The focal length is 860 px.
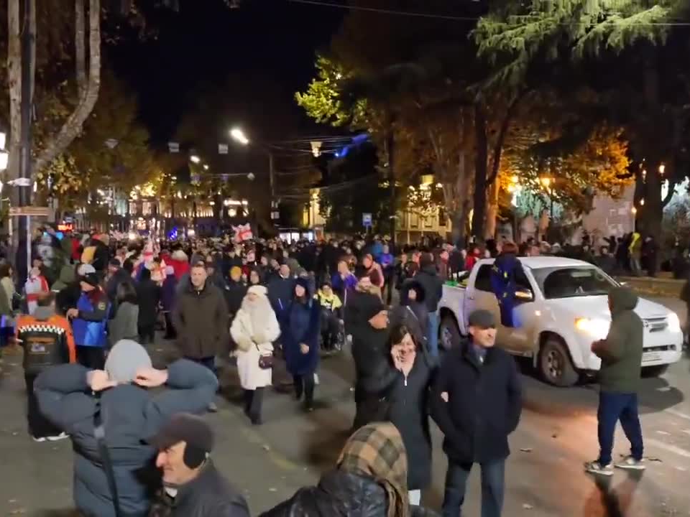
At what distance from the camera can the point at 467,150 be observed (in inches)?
1452

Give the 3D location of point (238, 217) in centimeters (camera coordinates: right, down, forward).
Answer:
(-969, -378, 7817)

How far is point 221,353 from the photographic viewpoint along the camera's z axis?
31.8 ft

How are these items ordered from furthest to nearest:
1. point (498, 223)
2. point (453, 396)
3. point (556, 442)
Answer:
point (498, 223)
point (556, 442)
point (453, 396)

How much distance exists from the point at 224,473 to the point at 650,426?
496 centimetres

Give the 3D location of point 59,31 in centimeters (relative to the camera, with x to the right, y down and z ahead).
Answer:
(-827, -657, 2475)

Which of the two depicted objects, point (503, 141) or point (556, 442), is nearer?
point (556, 442)

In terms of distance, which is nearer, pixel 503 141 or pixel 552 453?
pixel 552 453

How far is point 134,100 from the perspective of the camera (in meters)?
42.7

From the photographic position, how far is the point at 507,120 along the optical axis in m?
34.2

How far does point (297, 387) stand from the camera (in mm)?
11101

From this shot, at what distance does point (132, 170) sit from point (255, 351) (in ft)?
135

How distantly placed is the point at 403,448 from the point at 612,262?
1937cm

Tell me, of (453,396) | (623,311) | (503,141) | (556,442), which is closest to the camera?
(453,396)

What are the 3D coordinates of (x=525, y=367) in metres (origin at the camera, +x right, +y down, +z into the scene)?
(2.81, 1.70, 13.33)

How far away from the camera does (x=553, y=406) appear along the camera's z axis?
1072 cm

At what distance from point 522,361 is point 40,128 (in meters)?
19.8

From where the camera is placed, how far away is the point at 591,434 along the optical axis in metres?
9.33

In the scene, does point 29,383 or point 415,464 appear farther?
point 29,383

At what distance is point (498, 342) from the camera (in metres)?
13.3

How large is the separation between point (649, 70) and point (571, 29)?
4.32 m

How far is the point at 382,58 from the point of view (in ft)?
126

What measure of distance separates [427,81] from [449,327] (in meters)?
19.4
